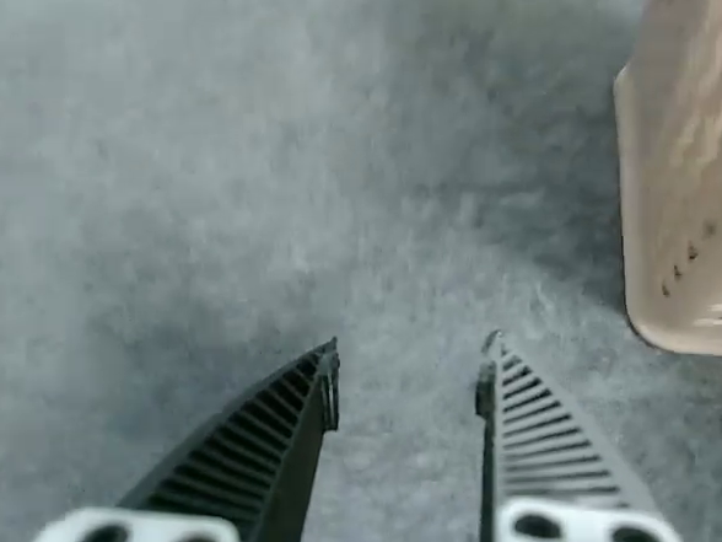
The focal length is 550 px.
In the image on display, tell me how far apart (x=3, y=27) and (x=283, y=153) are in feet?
0.845

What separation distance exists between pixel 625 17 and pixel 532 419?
0.834 feet

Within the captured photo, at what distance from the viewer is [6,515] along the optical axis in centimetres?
23.8

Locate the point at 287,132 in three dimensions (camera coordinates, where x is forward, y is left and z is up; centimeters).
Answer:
(29.4, 3.9, 7.4)

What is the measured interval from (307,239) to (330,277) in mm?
24

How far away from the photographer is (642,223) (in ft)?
0.704

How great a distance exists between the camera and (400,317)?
238mm

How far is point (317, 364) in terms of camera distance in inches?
5.09

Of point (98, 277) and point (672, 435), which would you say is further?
point (98, 277)

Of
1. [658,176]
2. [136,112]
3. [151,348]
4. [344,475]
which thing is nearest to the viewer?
[658,176]

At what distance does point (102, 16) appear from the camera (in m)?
0.368

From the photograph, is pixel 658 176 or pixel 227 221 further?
pixel 227 221

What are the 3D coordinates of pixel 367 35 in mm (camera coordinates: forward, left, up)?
(310, -4, 131)

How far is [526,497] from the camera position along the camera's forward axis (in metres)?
0.081

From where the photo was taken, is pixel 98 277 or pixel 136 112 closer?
pixel 98 277

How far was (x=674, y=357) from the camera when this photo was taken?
20.9 centimetres

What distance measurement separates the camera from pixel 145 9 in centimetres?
36.1

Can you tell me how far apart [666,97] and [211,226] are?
20.3 cm

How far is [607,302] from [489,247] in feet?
0.171

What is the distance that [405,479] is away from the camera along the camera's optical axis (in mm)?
211

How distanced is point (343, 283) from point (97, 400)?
12.4cm

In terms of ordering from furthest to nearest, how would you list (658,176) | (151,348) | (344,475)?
1. (151,348)
2. (344,475)
3. (658,176)

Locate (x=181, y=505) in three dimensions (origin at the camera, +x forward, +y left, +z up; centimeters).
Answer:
(8.3, 2.7, -3.5)
